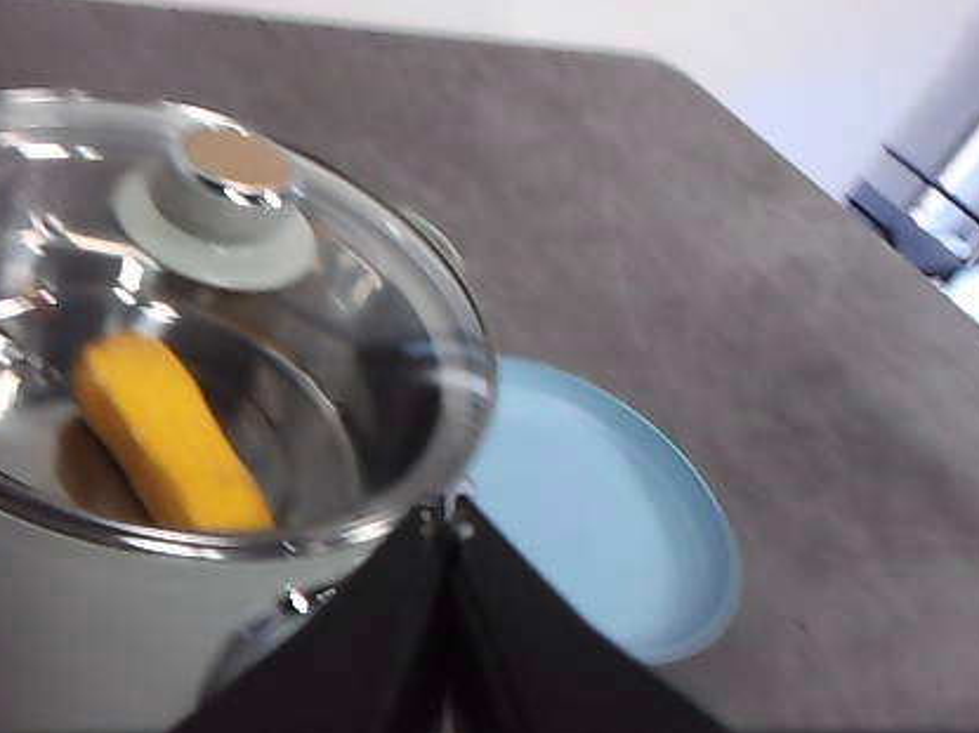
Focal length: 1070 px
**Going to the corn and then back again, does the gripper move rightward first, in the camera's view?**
no

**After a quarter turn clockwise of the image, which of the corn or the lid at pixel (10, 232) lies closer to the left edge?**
the corn

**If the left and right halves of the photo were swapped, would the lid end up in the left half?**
no

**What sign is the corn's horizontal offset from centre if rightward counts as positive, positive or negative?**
negative

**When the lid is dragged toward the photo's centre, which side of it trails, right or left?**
left

